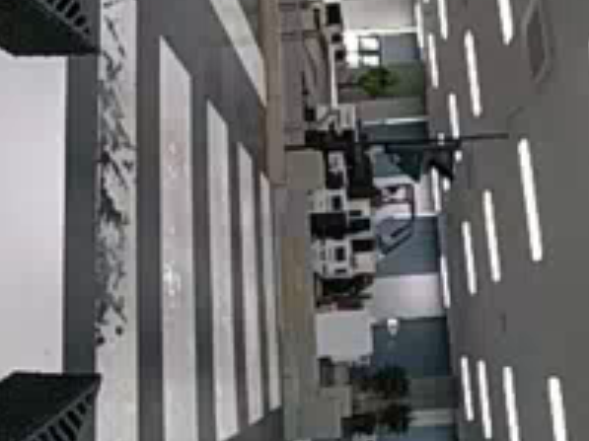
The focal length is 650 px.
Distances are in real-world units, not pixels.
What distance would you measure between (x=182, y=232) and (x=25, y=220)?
2.998 m

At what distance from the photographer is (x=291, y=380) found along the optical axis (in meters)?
6.603

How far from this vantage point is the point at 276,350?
6.357 meters

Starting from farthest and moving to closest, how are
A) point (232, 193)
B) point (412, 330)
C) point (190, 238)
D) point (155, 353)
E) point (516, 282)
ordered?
point (412, 330) → point (516, 282) → point (232, 193) → point (190, 238) → point (155, 353)

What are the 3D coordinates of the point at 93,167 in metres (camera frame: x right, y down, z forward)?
(-0.776, -0.207, 2.527)

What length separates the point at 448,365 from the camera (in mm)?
13567

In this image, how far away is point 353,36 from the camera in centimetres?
1285.4

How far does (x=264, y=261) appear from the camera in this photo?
611.7 cm

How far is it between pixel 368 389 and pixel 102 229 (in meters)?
12.121

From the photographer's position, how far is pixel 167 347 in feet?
10.578

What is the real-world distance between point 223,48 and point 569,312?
143.29 inches

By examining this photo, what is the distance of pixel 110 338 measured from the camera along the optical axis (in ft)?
8.454

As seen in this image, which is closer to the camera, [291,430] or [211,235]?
[211,235]

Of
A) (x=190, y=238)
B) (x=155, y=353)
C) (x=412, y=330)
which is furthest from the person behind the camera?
(x=412, y=330)

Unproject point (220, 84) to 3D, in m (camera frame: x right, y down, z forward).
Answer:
(-0.546, -1.016, 4.811)

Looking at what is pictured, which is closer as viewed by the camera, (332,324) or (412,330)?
(332,324)

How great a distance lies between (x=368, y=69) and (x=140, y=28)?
10097mm

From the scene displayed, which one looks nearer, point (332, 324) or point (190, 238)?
point (190, 238)

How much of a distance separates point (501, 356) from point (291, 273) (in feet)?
11.097

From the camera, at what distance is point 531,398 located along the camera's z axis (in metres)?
7.123

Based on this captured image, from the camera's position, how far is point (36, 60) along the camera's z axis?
65.7 cm

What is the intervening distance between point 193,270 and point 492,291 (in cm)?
626.2

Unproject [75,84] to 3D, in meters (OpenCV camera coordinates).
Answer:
(-0.813, -0.508, 2.424)
